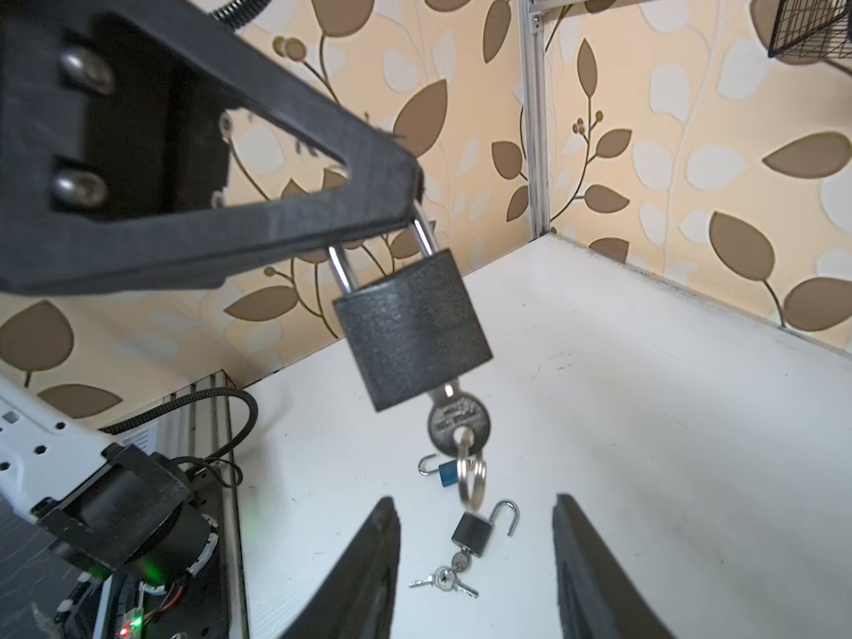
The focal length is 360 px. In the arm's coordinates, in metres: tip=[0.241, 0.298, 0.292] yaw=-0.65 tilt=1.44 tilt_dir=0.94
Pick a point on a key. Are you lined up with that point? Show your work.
Key: pixel (457, 416)
Where the gripper would land if it went straight down: below the image
Error right in the image: about -0.001 m
Error up in the image: about 0.012 m
Image right, in the arm's axes = (cos(yaw), sin(yaw)) = (cos(-0.65), sin(-0.65)) = (0.796, -0.605)
Image up, in the arm's axes = (-sin(yaw), cos(yaw)) = (0.605, 0.796)
Move = error right * image right + error up * image up = -0.001 * (0.796, -0.605) + 0.012 * (0.605, 0.796) = (0.006, 0.010) m
Goal = tip + move = (0.241, 0.298) + (0.006, 0.010) = (0.247, 0.308) m
Distance to move = sqrt(0.006^2 + 0.010^2) = 0.012 m
Lined up (within 0.02 m)? 0.012 < 0.02, so yes
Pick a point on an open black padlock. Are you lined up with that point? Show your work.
Open black padlock: pixel (473, 531)
Where the gripper would land if it went straight down: below the image
Error right in the image: about -0.036 m
Error up in the image: about 0.128 m
Image right, in the arm's axes = (cos(yaw), sin(yaw)) = (cos(-0.65), sin(-0.65)) = (0.796, -0.605)
Image up, in the arm's axes = (-sin(yaw), cos(yaw)) = (0.605, 0.796)
Move = error right * image right + error up * image up = -0.036 * (0.796, -0.605) + 0.128 * (0.605, 0.796) = (0.049, 0.124) m
Goal = tip + move = (0.241, 0.298) + (0.049, 0.124) = (0.290, 0.422) m
Distance to move = sqrt(0.049^2 + 0.124^2) = 0.133 m
Lined up (within 0.02 m)? 0.133 >= 0.02, so no
